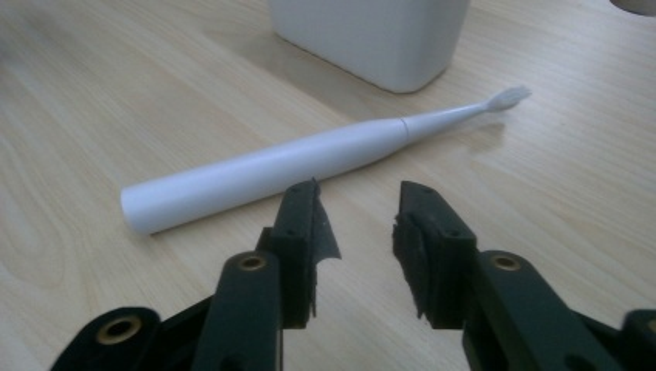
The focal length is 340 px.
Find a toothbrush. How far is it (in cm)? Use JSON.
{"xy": [167, 201], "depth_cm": 16.6}
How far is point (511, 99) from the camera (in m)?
0.21
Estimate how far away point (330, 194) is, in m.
0.18
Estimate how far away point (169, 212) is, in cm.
16.7
